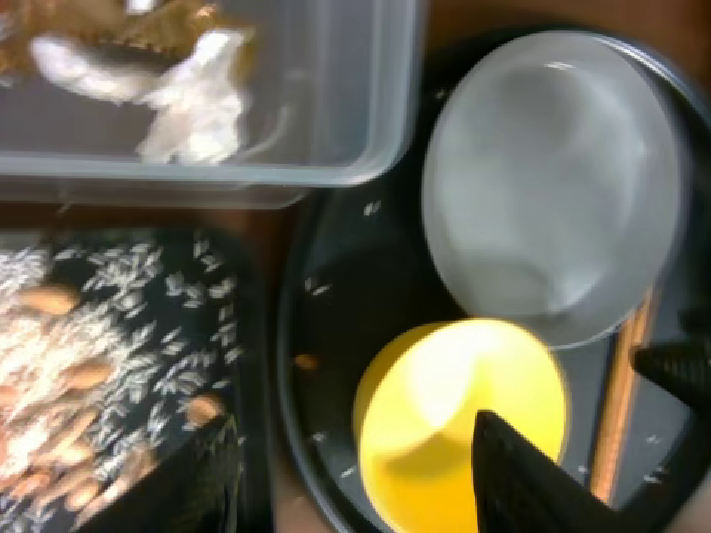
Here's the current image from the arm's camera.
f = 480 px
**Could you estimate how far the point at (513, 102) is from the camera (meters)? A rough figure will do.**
The point at (513, 102) sits about 0.29 meters away.

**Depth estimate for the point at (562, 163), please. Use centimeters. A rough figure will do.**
It's about 31 centimeters away.

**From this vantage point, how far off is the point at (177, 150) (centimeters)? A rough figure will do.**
The depth is 21 centimeters.

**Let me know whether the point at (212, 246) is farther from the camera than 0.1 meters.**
yes

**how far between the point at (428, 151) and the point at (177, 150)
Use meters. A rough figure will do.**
I get 0.13 meters.

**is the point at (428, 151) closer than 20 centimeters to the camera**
no

